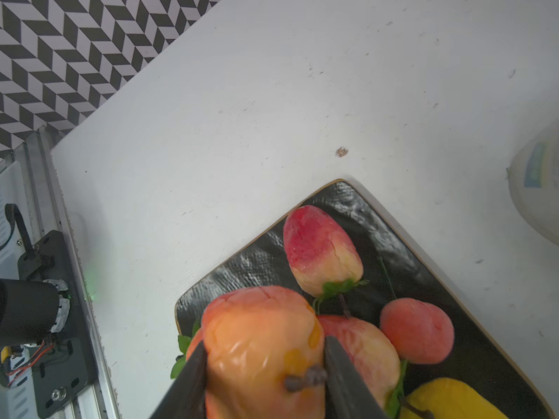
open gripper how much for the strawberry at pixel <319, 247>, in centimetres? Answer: 4.7
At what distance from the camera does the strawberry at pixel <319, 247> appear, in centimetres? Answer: 17.2
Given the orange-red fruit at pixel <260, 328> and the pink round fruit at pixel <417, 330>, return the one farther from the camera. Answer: pink round fruit
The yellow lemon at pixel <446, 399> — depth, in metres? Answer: 0.133
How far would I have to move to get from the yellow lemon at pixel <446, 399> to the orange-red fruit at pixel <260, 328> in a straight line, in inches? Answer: 5.4
